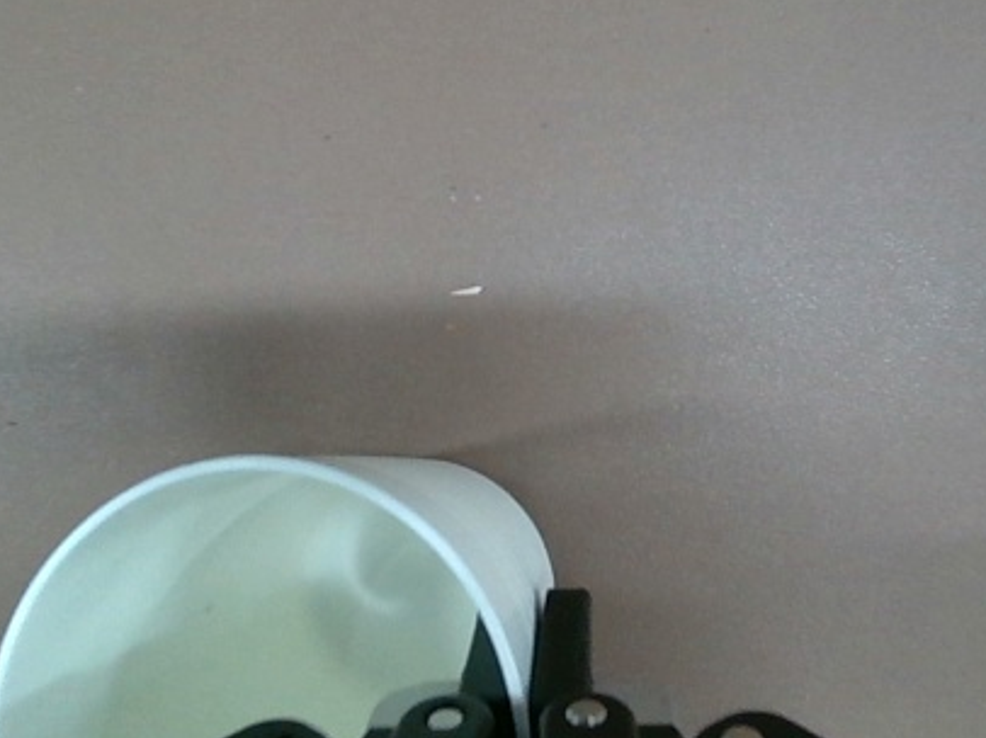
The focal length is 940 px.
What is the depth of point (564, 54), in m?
0.208
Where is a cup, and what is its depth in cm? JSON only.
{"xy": [248, 588], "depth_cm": 18.1}
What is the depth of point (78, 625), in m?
0.143
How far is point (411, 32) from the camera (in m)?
0.208
